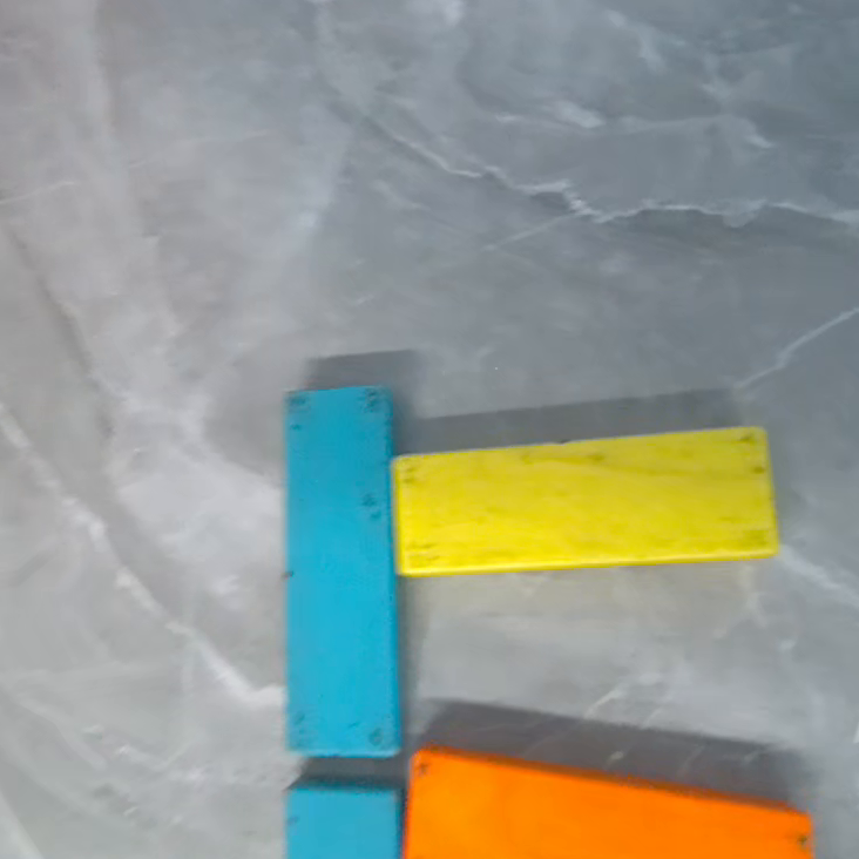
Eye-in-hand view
* **longest side of the yellow block @ [656, 499]:** 9 cm
* **true width of the yellow block @ [656, 499]:** 3 cm
* **camera range to the yellow block @ [656, 499]:** 19 cm
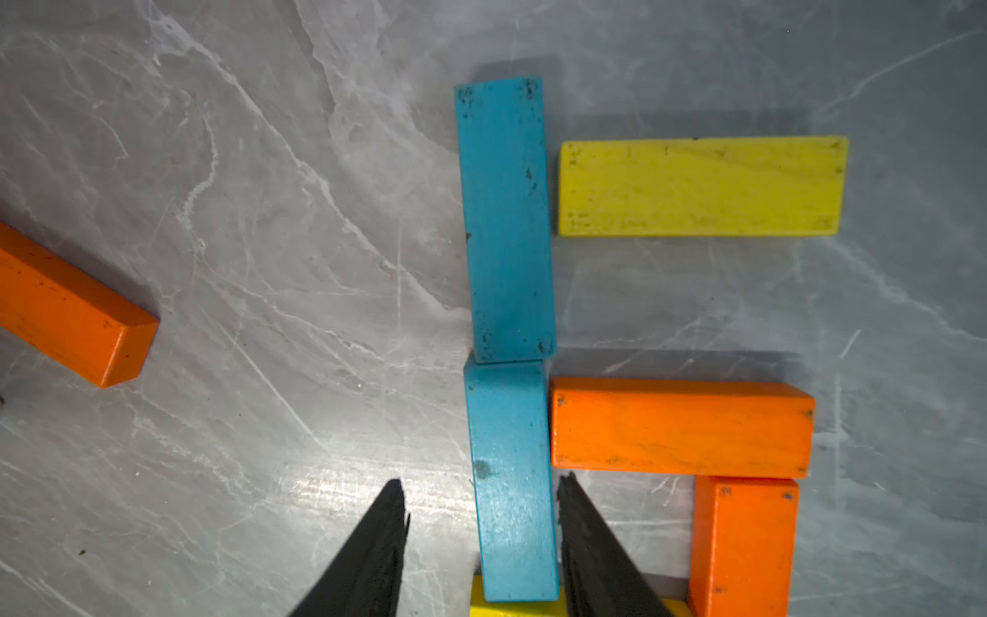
* **longest side of the orange bar @ [625, 425]:** 9 cm
* **camera range to the orange bar @ [625, 425]:** 13 cm
